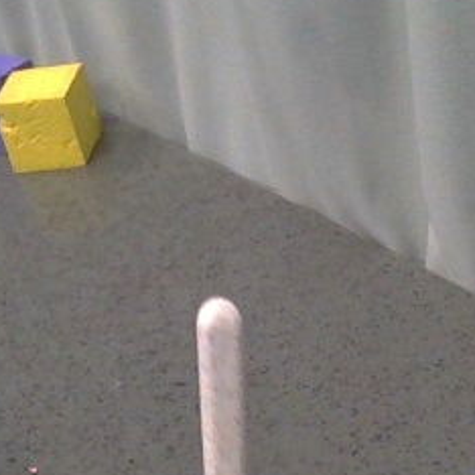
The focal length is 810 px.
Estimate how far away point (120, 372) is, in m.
0.446
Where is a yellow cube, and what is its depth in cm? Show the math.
Pixel: (45, 108)
Endpoints: (33, 70), (62, 167)
Size in the image = √((62 - 33)² + (167 - 70)²) = 101 px
Physical size ≈ 7.9 cm
Distance from the camera = focal length · physical size / size in the image = 810 · 7.9 / 101 = 63.4 cm
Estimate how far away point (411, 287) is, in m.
0.475
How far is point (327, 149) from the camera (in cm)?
50.2
